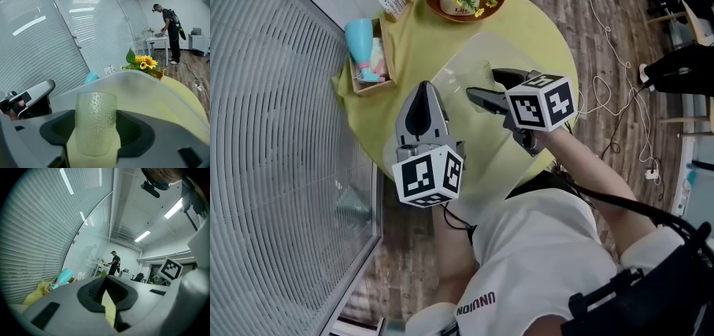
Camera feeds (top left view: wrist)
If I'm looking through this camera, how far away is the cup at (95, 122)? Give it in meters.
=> 0.081 m
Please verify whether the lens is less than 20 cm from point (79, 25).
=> no
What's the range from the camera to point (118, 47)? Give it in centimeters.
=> 74.7 cm
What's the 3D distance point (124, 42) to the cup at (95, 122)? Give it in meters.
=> 1.034 m
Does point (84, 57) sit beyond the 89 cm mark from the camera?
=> no
